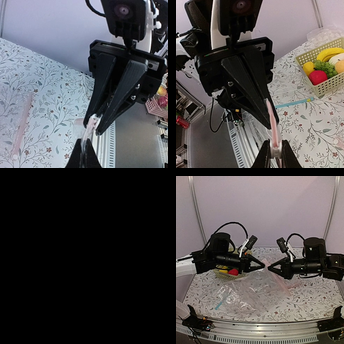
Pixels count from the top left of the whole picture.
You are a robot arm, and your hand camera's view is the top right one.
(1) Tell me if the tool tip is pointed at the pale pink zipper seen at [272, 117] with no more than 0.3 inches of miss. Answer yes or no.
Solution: no
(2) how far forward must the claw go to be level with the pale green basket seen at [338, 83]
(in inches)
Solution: 12.3 inches
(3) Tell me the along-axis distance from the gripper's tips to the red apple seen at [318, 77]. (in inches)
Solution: 12.9 inches
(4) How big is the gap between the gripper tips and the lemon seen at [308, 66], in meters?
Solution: 0.443 meters
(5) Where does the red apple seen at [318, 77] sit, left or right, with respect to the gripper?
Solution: right
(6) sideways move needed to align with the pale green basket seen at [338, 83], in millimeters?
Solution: 249 millimeters right
